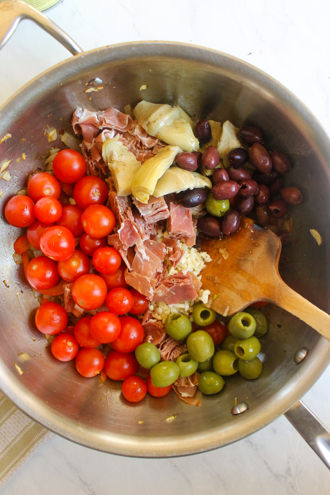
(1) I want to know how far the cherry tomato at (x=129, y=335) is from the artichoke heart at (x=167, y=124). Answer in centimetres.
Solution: Straight-line distance, the cherry tomato at (x=129, y=335) to the artichoke heart at (x=167, y=124): 15.2 centimetres.
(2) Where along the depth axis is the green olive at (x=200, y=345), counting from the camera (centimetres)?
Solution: The camera is separated from the green olive at (x=200, y=345) by 26.4 centimetres.
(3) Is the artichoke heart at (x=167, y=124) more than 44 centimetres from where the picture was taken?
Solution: No
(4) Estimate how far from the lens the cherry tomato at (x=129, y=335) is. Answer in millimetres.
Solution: The distance between the lens and the cherry tomato at (x=129, y=335) is 276 millimetres.
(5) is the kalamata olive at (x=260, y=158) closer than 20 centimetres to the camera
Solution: No
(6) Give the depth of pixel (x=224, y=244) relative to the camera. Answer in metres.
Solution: In camera coordinates, pixel (x=224, y=244) has a depth of 0.290 metres.
